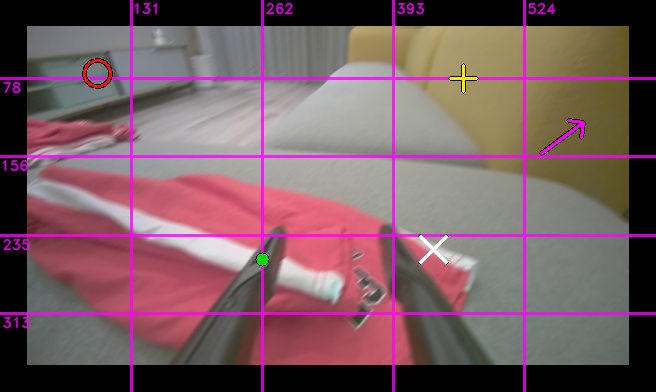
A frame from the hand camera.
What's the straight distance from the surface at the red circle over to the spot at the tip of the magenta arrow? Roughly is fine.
roughly 268 centimeters
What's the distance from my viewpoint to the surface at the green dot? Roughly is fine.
roughly 9 centimeters
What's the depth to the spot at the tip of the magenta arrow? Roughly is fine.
roughly 40 centimeters
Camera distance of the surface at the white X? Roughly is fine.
roughly 20 centimeters
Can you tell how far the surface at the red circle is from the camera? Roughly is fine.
roughly 164 centimeters
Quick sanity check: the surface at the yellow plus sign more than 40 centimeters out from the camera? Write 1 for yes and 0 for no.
1
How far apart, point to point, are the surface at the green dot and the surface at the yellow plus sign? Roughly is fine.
roughly 101 centimeters
